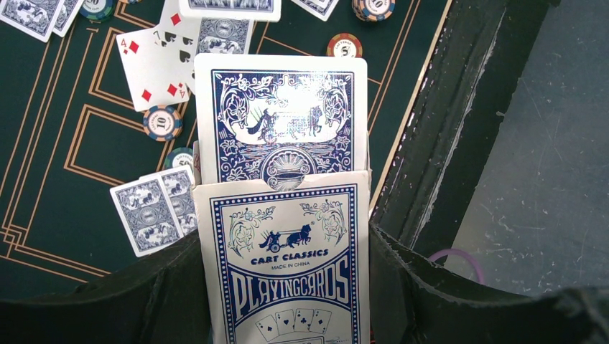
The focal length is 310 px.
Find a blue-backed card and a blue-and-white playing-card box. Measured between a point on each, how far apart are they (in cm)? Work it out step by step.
Blue-backed card: at (282, 112), depth ≈ 10.9 cm
Blue-and-white playing-card box: at (284, 239), depth ≈ 11.4 cm
Difference across the image ≈ 4.6 cm
Depth difference = 11.4 - 10.9 = 0.5 cm
Total distance = √(difference across the image² + depth difference²) = √(4.6² + 0.5²) = 4.6 cm
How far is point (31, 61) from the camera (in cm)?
34.0
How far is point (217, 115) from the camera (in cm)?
10.5
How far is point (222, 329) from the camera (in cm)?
11.5
